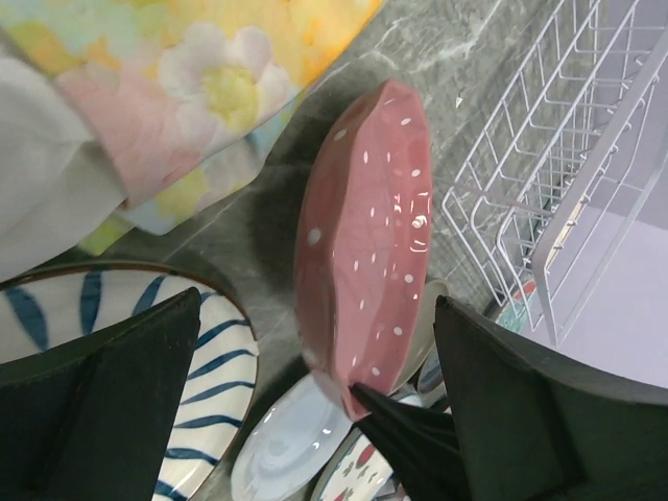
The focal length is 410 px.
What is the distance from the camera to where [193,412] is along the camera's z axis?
0.812ft

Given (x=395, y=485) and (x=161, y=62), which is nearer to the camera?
(x=161, y=62)

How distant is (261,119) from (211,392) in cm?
17.6

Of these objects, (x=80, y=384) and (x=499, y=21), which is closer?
(x=80, y=384)

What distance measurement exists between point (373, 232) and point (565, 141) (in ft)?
1.60

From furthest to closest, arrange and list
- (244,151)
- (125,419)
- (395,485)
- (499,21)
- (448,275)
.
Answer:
(395,485)
(448,275)
(499,21)
(244,151)
(125,419)

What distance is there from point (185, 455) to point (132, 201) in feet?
0.64

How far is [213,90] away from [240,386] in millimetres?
190

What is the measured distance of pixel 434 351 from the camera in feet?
1.77

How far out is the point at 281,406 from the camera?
298 mm

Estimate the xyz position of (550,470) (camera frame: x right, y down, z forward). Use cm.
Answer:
(3.7, 3.7, 6.9)

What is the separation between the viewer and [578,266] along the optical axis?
0.83 meters

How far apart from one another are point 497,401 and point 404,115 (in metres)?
0.19

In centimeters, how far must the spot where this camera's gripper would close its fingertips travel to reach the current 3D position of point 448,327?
4.7

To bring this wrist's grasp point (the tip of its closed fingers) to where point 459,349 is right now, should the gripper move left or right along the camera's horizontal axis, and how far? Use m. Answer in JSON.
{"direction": "right", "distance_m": 0.043}

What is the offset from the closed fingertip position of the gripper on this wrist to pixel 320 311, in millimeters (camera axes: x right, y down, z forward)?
(1, 7, 23)

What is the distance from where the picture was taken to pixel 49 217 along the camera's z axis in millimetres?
116

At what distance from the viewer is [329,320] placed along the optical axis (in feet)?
0.56

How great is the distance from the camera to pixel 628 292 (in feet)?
2.54

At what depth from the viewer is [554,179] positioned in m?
0.63

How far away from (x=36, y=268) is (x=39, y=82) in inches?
2.97

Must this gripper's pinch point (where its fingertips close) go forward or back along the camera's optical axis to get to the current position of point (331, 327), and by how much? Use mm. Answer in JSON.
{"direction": "forward", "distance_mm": 23}

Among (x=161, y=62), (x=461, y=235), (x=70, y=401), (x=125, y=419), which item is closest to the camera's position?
(x=70, y=401)

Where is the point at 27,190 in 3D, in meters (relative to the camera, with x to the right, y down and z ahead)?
(-0.080, -0.016, 0.105)

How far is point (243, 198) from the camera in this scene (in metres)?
0.22

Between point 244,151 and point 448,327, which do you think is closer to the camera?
point 448,327

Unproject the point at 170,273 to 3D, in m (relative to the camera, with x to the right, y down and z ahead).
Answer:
(-0.073, 0.009, 0.183)
